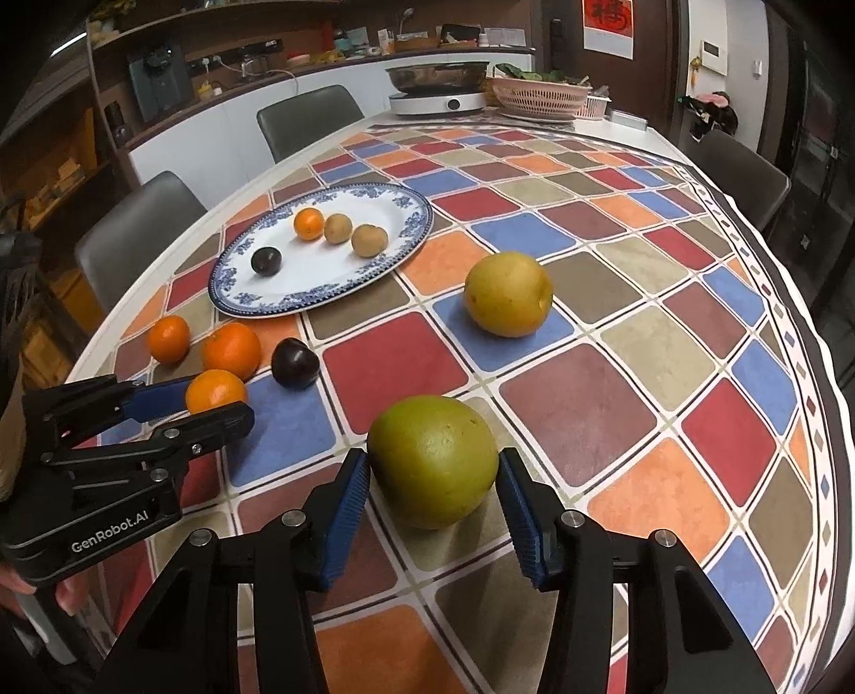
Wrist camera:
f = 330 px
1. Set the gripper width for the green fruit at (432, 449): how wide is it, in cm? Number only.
4.2
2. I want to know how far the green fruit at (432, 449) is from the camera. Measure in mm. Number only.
99
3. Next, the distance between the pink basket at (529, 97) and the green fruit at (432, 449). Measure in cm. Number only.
74.1
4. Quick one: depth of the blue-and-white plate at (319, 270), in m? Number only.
0.249
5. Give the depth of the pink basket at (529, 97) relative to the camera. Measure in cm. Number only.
49.4
